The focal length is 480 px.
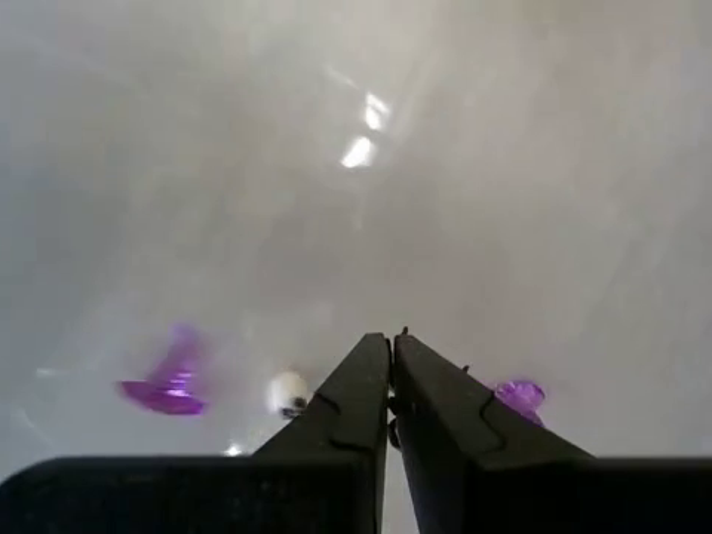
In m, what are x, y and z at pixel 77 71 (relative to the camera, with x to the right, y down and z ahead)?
(-0.069, -0.049, 0.118)

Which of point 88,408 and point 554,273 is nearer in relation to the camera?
point 88,408

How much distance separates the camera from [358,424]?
0.214ft

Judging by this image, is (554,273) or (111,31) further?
(554,273)

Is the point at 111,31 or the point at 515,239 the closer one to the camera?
the point at 111,31

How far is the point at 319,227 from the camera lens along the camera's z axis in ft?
0.459

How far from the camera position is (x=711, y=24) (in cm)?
14.9

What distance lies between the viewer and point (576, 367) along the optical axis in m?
0.171

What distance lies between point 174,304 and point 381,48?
92 mm

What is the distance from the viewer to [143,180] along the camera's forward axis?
127 millimetres

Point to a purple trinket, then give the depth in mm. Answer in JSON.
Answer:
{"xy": [172, 389], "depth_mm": 142}

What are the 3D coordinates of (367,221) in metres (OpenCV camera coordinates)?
(0.003, -0.013, 0.142)

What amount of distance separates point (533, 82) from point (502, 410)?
0.108 meters

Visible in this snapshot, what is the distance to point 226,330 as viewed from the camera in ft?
0.464

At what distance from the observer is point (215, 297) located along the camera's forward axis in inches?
5.45

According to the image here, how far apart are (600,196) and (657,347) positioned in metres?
0.064

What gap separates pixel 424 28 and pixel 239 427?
0.130m

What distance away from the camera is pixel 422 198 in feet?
0.472
